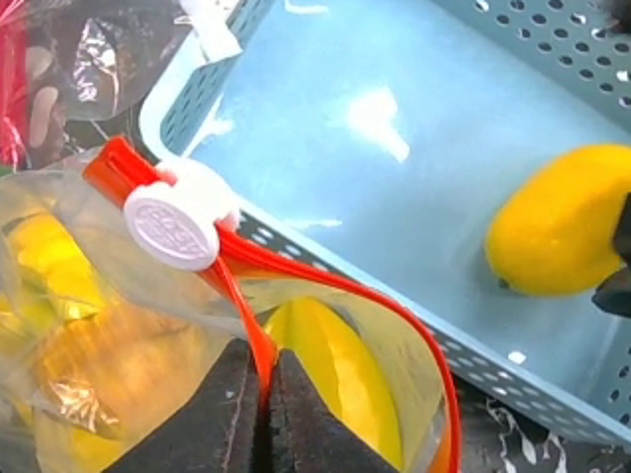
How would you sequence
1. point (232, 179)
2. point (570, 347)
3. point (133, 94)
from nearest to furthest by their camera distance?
point (133, 94), point (232, 179), point (570, 347)

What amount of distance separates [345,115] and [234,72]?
66 millimetres

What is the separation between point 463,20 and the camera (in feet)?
1.54

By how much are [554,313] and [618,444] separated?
9.4 centimetres

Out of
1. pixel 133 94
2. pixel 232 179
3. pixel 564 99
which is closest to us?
pixel 133 94

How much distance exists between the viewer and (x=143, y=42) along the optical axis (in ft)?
1.11

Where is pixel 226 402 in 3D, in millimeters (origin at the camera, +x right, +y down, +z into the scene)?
(-13, 23, 108)

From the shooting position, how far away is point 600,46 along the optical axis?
441mm

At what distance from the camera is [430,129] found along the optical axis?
17.73 inches

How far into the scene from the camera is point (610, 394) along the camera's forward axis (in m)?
0.42

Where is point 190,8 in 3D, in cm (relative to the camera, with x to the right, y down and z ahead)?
(-5.4, -9.9, 33.7)

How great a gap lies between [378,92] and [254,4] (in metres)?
0.09

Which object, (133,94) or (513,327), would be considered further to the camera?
(513,327)

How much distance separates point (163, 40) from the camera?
336 mm

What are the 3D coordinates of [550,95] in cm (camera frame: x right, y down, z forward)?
(14.1, -8.4, 47.8)

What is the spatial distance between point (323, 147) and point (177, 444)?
346mm

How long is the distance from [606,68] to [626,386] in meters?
0.18

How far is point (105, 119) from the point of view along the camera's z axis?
13.05 inches

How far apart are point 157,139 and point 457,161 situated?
196 millimetres

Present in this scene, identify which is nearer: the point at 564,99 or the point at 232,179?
the point at 232,179

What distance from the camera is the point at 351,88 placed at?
1.452 feet

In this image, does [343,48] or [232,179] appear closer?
[232,179]

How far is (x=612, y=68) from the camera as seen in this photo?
1.479 feet
